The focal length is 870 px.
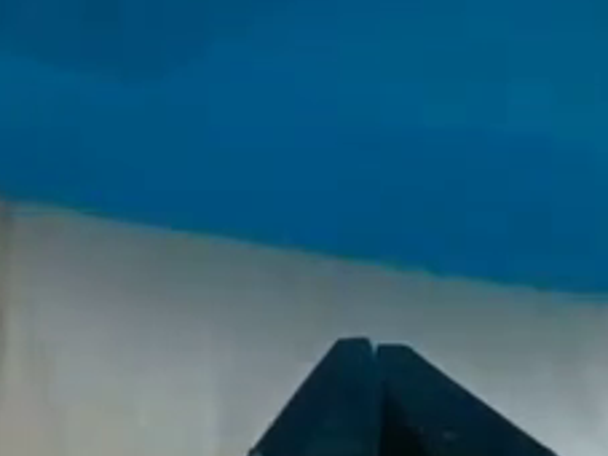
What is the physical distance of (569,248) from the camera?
0.515 ft

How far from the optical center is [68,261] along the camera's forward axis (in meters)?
0.20

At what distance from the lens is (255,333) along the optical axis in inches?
7.23

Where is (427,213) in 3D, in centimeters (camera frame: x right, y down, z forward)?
(2.2, -0.3, 15.6)

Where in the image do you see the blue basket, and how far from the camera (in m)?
[349,9], 0.219 m

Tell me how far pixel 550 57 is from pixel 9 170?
12.6 cm

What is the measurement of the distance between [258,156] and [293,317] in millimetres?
48

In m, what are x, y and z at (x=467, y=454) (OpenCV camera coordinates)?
(0.014, 0.019, 0.075)

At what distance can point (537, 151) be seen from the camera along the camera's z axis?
128mm

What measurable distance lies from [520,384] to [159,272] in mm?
80

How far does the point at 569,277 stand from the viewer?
17.1 centimetres

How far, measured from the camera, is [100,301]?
19.0cm

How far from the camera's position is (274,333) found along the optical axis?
0.602 ft

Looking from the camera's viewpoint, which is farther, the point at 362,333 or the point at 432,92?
the point at 432,92

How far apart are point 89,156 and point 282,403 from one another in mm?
62

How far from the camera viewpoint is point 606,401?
0.560ft

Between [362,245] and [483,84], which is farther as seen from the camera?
[483,84]
